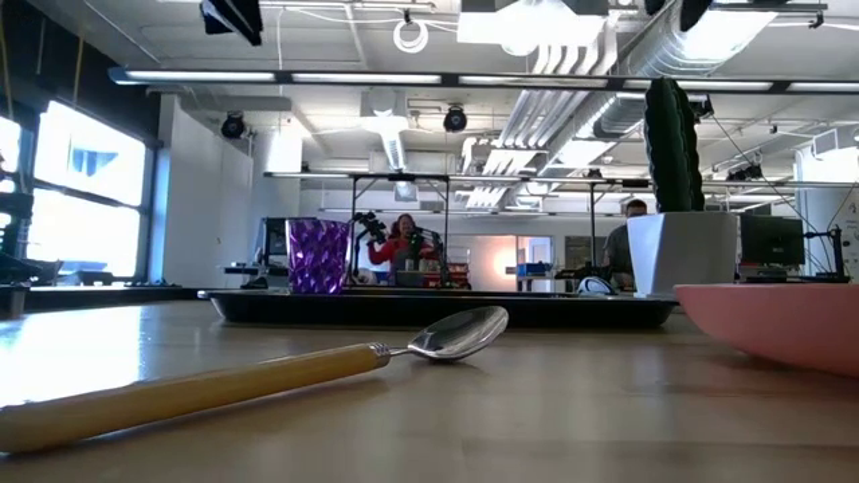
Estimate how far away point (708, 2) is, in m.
0.267
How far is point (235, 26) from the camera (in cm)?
45.5
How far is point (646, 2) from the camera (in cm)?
27.4
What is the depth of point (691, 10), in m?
0.271
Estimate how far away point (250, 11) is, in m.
0.432
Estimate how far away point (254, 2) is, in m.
0.433
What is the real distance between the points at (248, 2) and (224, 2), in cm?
4.7
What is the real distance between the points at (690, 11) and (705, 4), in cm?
0.8
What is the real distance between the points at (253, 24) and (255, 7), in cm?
1.8
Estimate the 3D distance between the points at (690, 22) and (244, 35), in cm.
40.6
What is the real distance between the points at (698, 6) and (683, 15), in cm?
1.2
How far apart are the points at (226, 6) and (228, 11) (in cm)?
0.7
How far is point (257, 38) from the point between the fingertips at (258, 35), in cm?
1.0
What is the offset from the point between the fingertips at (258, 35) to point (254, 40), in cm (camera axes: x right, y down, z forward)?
-0.7, 0.3, 0.7
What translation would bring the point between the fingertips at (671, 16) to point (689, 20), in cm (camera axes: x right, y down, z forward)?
1.1, 0.3, 0.0
